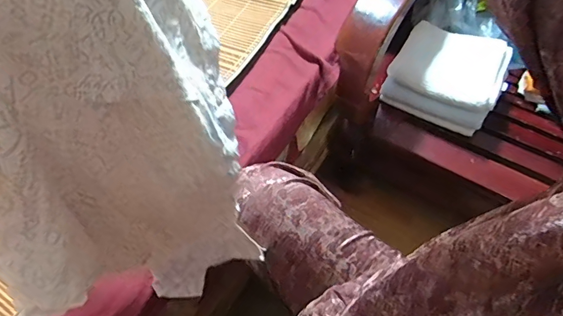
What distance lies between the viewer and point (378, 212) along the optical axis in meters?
1.06

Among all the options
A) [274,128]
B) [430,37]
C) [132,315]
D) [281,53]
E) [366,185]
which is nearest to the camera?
[132,315]

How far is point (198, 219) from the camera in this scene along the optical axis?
1.473 feet

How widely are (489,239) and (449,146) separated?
56.7 centimetres

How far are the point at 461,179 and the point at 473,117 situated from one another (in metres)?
0.11

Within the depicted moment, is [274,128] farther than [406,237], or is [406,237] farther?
[406,237]

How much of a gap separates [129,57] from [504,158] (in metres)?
0.67

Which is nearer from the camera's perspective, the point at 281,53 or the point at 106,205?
the point at 106,205

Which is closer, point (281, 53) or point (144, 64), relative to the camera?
point (144, 64)

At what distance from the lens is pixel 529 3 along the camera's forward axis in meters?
0.23

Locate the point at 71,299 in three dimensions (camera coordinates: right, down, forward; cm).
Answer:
(-15.7, 10.5, 30.3)

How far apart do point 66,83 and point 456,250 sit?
10.40 inches

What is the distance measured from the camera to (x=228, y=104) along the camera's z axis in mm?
443

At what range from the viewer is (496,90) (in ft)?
2.23

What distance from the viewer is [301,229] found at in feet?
1.72

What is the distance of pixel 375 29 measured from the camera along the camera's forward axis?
60.3 cm

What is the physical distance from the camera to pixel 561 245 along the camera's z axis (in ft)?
0.64

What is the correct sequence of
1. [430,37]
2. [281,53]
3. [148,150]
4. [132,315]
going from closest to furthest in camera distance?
1. [148,150]
2. [132,315]
3. [281,53]
4. [430,37]

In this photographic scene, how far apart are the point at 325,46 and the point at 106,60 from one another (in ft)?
1.63

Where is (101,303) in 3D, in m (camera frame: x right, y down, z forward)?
(-0.217, 0.175, 0.489)

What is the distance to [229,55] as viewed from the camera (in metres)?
0.70

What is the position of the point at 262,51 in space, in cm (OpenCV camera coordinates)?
(-3.3, -18.6, 70.6)

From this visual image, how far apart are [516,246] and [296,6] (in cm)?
65.2
